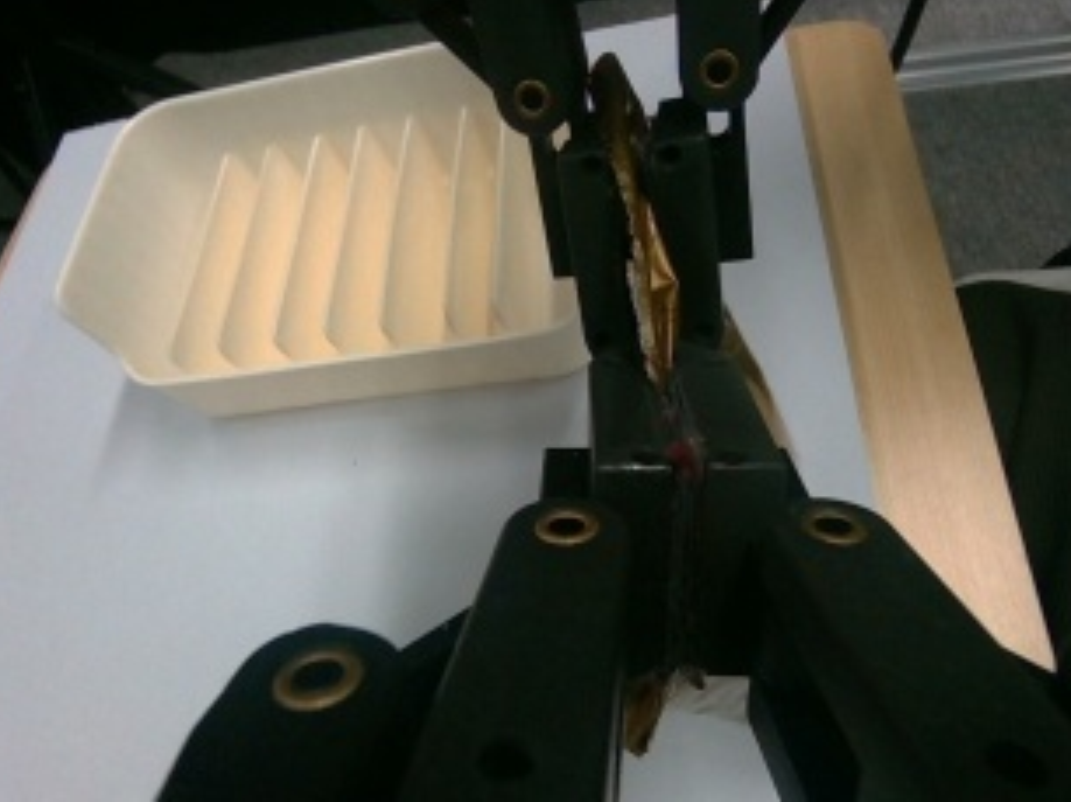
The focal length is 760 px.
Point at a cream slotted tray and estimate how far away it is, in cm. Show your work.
Pixel: (309, 267)
Endpoints: (272, 81), (336, 400)
Size in pixels = √((336 - 272)² + (400 - 81)²) = 325 px
Actual size ≈ 16.0 cm
Distance = focal length · actual size / size in pixels = 760 · 16.0 / 325 = 37.4 cm
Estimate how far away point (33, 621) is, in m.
0.352
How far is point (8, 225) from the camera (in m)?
1.549
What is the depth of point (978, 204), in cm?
110.6
